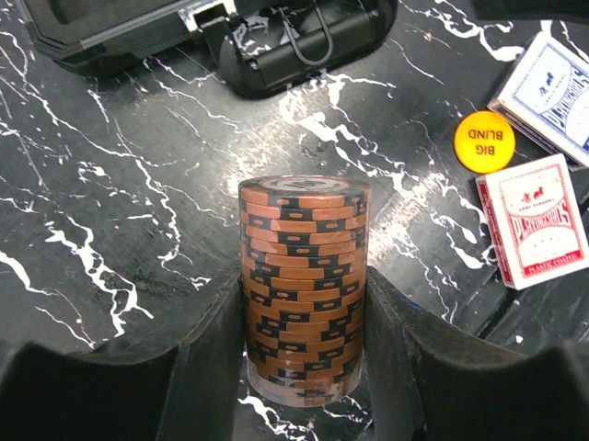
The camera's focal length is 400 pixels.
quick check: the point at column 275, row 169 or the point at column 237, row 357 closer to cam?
the point at column 237, row 357
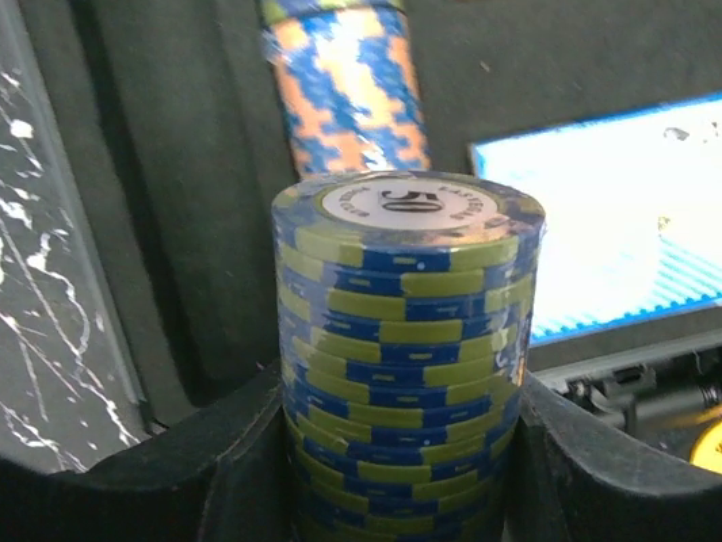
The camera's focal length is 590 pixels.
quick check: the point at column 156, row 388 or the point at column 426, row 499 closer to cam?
the point at column 426, row 499
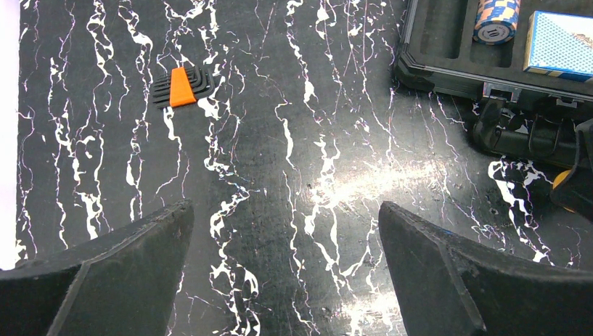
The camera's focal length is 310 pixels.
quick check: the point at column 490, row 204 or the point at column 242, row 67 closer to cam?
the point at column 490, row 204
